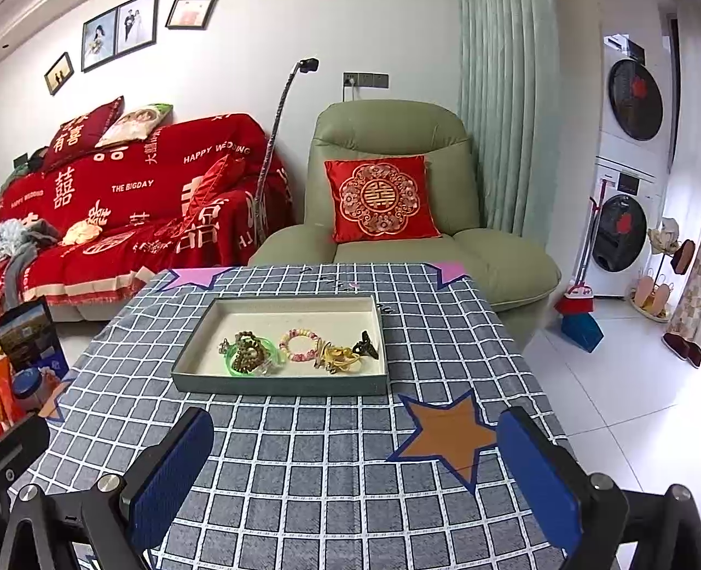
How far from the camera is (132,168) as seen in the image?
1.573m

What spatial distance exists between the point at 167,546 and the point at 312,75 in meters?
2.066

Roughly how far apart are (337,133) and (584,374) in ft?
5.162

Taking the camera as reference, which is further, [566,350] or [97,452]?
[566,350]

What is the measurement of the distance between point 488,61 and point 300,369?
5.222 ft

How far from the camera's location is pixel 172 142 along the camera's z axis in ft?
5.149

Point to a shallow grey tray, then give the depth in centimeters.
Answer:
(280, 383), 40.1 centimeters

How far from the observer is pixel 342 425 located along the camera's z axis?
370 mm

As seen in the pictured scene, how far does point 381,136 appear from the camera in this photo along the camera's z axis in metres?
1.407

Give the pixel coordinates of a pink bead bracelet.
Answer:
[301, 344]

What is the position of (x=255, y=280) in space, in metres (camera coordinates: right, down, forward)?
(-0.206, -0.011, 0.716)

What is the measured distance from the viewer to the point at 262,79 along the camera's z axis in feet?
5.453

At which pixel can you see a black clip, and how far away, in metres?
[366,344], 0.482 metres

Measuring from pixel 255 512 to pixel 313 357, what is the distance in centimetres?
24.5

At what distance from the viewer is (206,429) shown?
3.86 inches

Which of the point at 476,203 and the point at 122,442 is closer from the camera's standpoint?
the point at 122,442

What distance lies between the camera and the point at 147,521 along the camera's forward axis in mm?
56

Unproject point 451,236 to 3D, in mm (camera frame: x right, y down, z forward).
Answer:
(425, -211, 1378)

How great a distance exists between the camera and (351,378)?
0.399 meters

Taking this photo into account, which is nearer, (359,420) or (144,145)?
(359,420)
